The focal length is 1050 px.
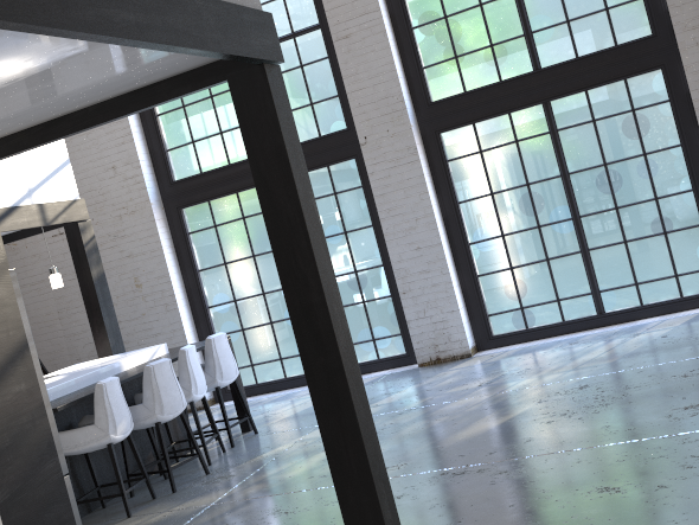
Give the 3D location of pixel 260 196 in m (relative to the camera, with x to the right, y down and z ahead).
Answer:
(-0.33, -0.25, 3.87)

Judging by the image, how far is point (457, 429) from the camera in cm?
730

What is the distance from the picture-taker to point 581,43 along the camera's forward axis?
10.0 meters

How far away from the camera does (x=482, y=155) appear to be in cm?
1044

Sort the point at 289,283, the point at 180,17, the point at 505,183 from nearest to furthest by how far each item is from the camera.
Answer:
the point at 180,17 → the point at 289,283 → the point at 505,183

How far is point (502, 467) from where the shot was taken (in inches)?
238

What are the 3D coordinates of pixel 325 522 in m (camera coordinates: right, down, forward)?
(-0.14, 1.43, 5.79)

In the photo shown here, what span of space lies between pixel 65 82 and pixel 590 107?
7.25 meters

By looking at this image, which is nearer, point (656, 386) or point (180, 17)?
point (180, 17)

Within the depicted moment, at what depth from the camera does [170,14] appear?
124 inches

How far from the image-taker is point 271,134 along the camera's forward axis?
3828 millimetres

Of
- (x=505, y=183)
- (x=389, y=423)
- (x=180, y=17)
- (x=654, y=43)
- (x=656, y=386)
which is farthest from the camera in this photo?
(x=505, y=183)

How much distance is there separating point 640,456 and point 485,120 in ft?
17.4

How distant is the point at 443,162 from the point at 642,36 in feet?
7.04

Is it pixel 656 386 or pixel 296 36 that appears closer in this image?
pixel 656 386

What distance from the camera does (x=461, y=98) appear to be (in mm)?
10385

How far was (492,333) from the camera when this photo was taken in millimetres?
10587

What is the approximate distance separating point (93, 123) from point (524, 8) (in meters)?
6.76

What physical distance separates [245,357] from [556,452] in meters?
5.91

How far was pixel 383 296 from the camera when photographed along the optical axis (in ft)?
35.9

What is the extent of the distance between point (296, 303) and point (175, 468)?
408 centimetres

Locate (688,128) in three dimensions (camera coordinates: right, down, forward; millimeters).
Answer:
(3034, -1204, 9766)
